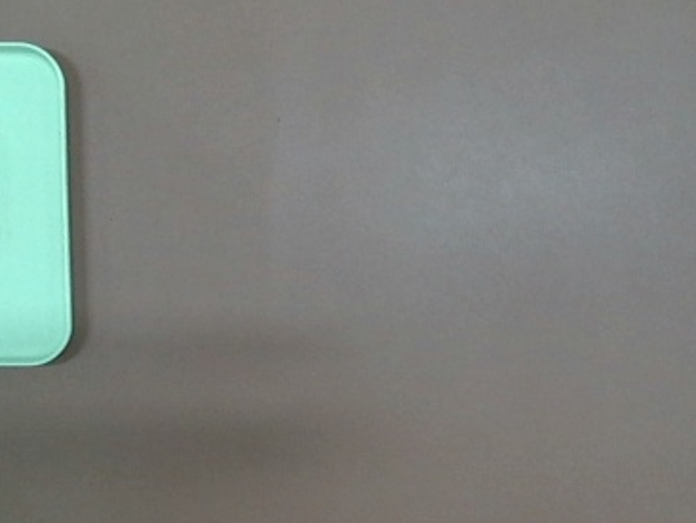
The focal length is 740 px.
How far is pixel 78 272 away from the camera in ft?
2.075

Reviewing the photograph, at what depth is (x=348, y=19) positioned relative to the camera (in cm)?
62.0

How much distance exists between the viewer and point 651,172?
24.27 inches

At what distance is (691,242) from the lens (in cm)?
61.7

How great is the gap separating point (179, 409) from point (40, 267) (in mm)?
166

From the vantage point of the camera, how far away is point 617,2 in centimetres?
61.3

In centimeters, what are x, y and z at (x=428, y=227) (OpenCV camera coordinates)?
(6.9, -2.8, 62.3)

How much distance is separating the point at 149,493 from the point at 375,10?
0.453 metres

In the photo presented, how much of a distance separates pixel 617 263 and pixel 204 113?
37.1 centimetres

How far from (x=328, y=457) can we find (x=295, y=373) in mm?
78

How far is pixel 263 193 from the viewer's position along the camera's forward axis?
62.6 centimetres

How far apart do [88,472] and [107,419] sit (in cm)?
5.0

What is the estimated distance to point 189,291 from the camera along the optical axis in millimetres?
630

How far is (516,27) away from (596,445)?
364 mm

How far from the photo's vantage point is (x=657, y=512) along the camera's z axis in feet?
2.048

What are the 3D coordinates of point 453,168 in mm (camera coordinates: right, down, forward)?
(89, -78, 621)

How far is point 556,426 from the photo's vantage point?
0.625 metres

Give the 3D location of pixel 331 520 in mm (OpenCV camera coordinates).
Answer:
(-14, 226, 632)
